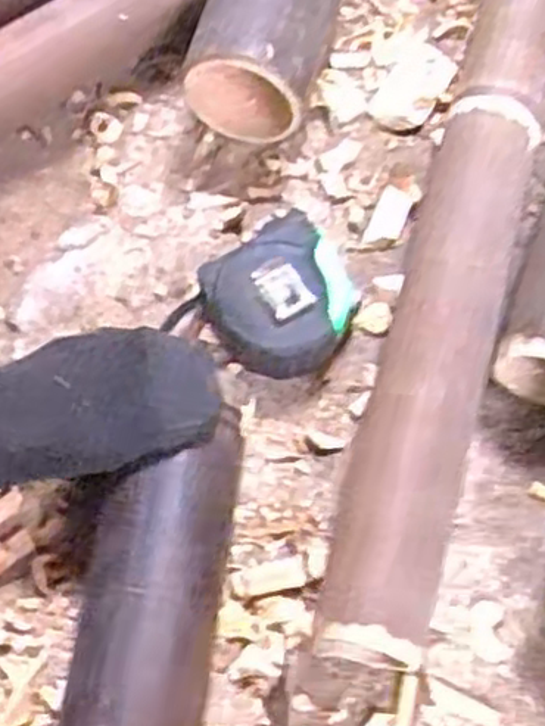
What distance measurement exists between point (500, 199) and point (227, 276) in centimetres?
15.2

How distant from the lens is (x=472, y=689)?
19.69 inches

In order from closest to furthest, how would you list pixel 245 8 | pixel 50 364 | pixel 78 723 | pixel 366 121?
pixel 78 723, pixel 50 364, pixel 245 8, pixel 366 121

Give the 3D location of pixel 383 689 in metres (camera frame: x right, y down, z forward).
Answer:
(0.057, 0.168, 0.495)

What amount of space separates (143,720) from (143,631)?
0.040 m

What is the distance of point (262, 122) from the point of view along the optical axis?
2.039 ft

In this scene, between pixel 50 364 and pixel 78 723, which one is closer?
pixel 78 723

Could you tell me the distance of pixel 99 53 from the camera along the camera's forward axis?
632mm

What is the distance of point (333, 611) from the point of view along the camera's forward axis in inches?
17.97

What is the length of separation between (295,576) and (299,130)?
274mm

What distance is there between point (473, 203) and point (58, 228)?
0.824 ft

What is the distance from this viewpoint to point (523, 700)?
0.497m

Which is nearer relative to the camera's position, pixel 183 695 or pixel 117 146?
pixel 183 695

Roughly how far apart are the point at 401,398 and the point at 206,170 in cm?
20.6

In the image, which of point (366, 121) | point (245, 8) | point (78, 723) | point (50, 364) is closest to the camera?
point (78, 723)

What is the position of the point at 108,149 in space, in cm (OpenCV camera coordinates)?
(-10.6, -13.6, 63.7)

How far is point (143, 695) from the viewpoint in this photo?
421mm

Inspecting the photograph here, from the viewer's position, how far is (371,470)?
1.623 feet

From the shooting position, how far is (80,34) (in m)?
0.614

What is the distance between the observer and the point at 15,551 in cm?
51.2

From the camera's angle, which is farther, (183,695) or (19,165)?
(19,165)

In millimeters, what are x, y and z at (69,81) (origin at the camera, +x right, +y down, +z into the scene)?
(-130, -180, 640)

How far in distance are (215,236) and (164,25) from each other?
0.484 ft
